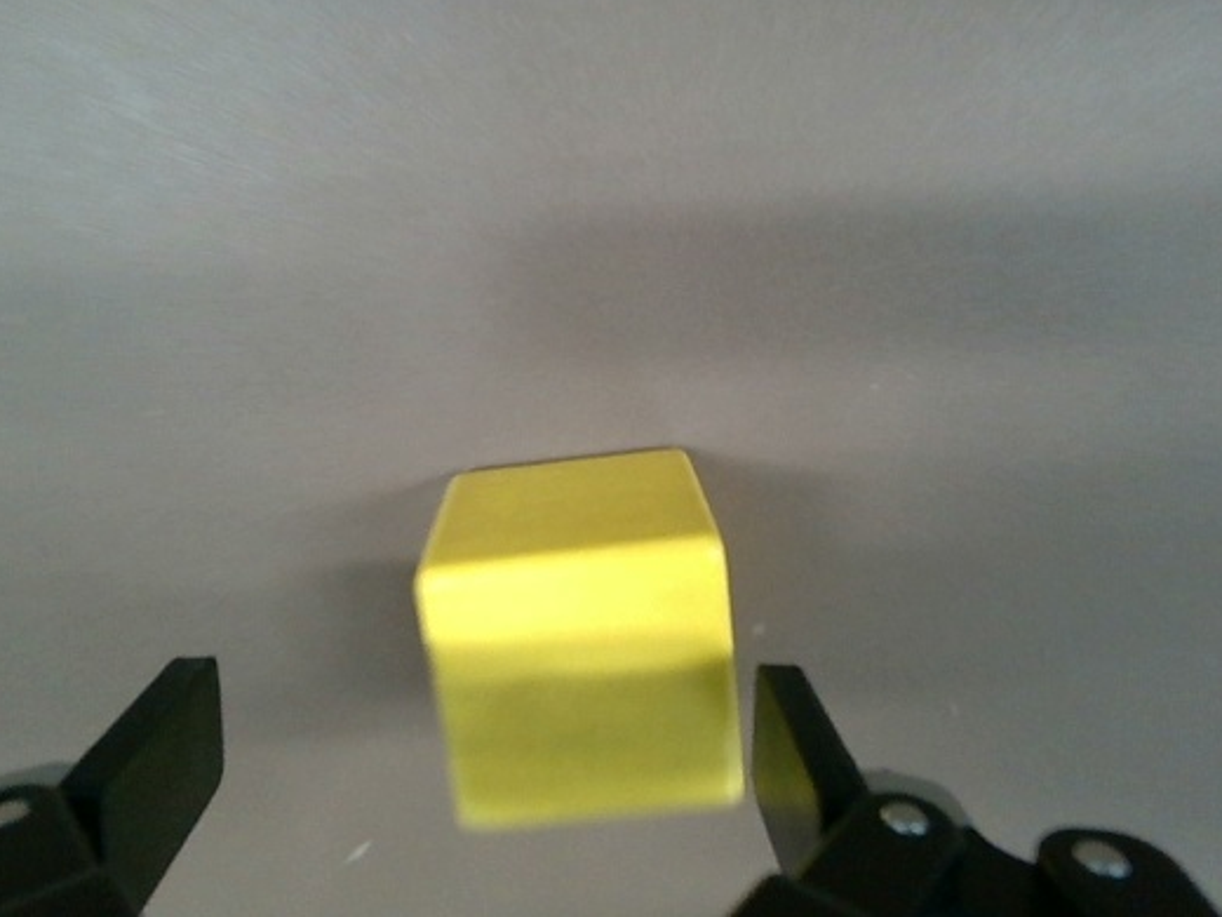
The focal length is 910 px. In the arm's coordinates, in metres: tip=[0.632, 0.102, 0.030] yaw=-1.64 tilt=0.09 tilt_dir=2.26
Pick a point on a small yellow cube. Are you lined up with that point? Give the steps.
Small yellow cube: pixel (579, 664)
Where the gripper would land: (495, 687)
Error right in the picture ≈ 0.015 m
Error up in the picture ≈ 0.011 m
Picture right, in the arm's axes = (cos(yaw), sin(yaw)) = (cos(-1.64), sin(-1.64)) = (-0.069, -0.998)
Picture up, in the arm's axes = (-sin(yaw), cos(yaw)) = (0.998, -0.069)
Move = error right × picture right + error up × picture up = 0.015 × (-0.069, -0.998) + 0.011 × (0.998, -0.069) = (0.010, -0.016) m
Goal = tip + move = (0.632, 0.102) + (0.010, -0.016) = (0.642, 0.086) m
Distance to move = √(0.010² + (-0.016)²) = 0.019 m
Lined up (within 0.02 m)? 0.019 < 0.02, so yes
